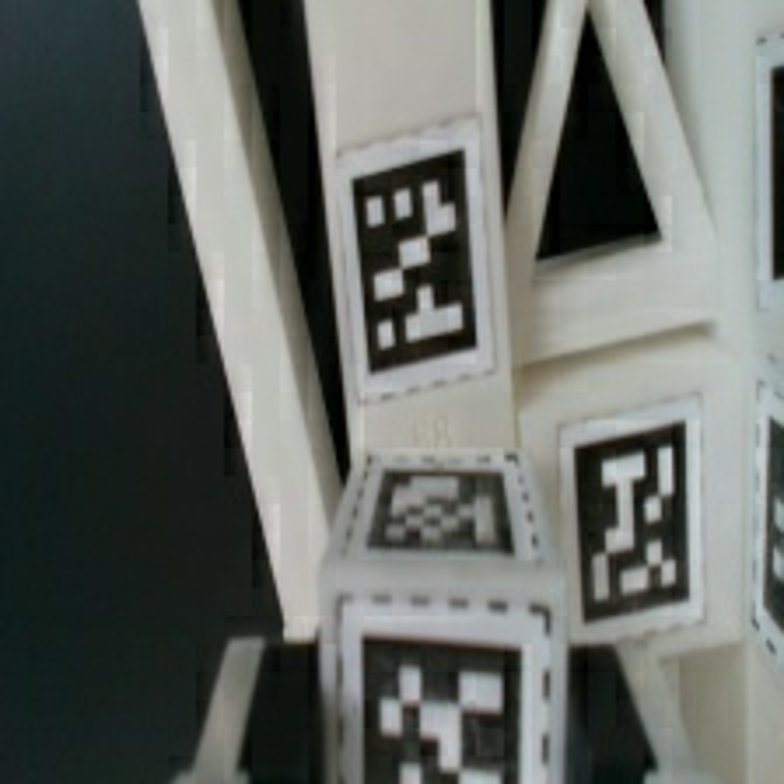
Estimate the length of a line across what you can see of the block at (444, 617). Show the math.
Real span ≈ 2.9 cm
Endpoints: (323, 617), (561, 617)
Span in the image = 561 − 323 = 238 px
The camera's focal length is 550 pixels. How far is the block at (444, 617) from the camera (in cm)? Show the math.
Distance from the camera = focal length × real span / span in the image = 550 × 2.9 / 238 = 6.7 cm
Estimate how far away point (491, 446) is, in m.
0.10
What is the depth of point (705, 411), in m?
0.10
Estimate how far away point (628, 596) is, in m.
0.11
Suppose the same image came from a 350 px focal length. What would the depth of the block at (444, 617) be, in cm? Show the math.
Distance from the camera = focal length × real span / span in the image = 350 × 2.9 / 238 = 4.3 cm
